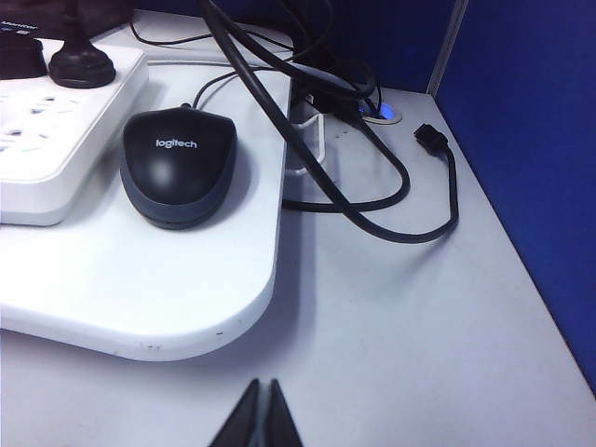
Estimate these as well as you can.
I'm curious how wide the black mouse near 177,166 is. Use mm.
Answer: 57
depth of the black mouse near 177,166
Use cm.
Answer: 20.8
